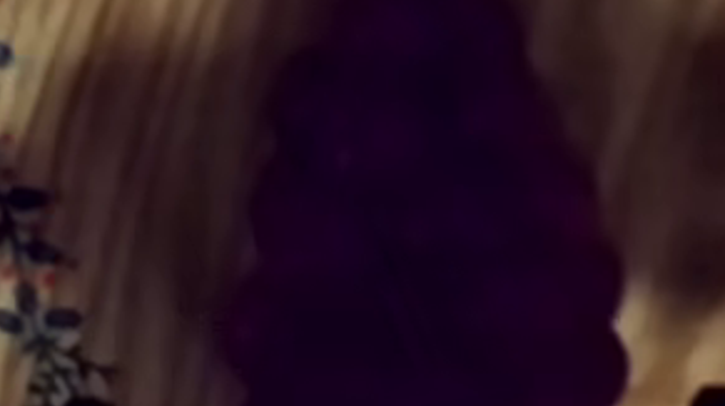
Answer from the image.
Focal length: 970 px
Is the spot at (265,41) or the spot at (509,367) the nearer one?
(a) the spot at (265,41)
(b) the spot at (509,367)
(b)
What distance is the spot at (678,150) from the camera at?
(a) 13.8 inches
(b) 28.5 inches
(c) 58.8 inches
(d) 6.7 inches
(d)
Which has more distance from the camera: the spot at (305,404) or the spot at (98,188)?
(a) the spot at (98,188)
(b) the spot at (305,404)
(a)
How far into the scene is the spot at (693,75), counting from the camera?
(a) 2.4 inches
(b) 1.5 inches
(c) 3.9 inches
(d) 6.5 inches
(d)
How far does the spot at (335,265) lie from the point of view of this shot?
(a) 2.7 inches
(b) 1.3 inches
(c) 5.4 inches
(c)
